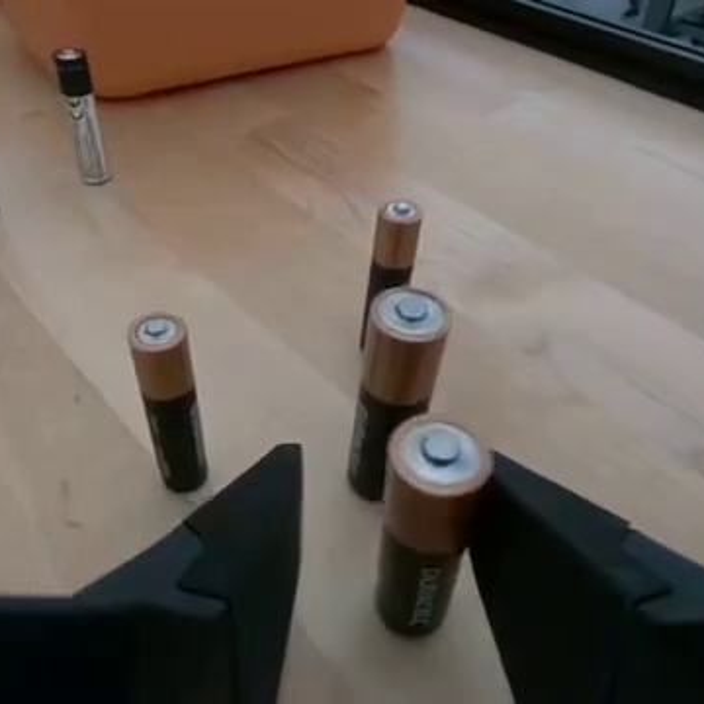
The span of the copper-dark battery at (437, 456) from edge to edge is 13 mm.
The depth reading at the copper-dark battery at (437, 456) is 86 mm.
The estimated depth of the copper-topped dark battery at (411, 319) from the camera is 106 mm.
